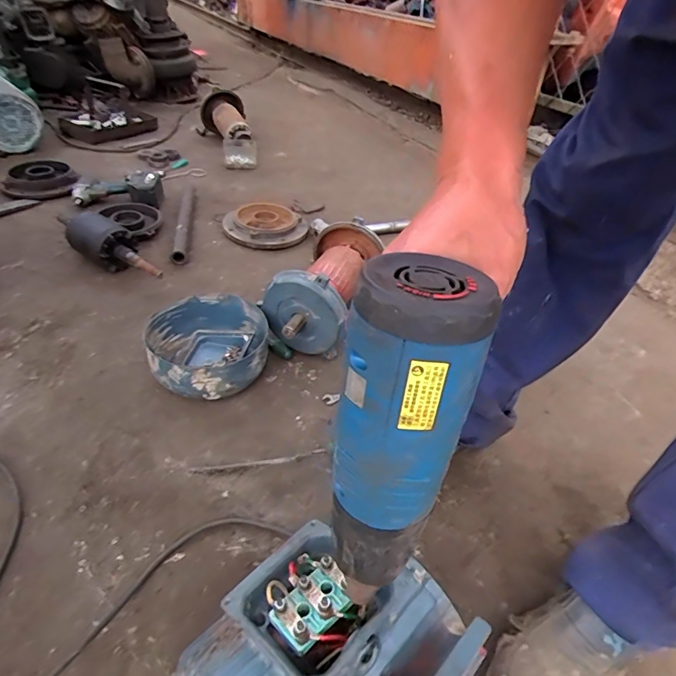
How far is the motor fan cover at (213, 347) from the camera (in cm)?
88.7
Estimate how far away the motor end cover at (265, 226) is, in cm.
136.7
